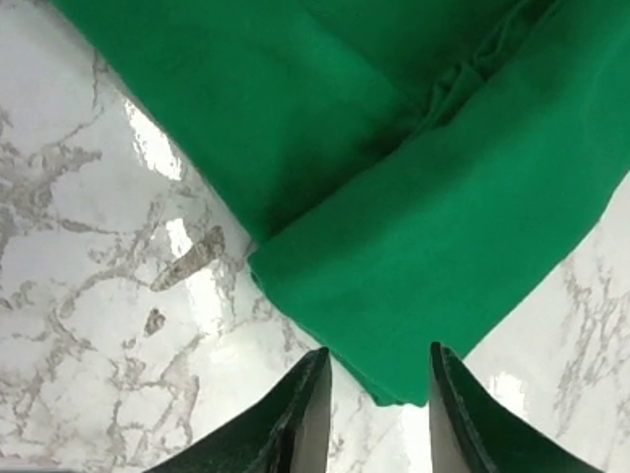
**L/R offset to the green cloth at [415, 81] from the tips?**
12 millimeters to the right

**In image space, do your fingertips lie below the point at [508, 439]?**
no

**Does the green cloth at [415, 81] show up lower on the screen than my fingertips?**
no

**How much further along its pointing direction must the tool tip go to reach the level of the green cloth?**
roughly 104 millimeters

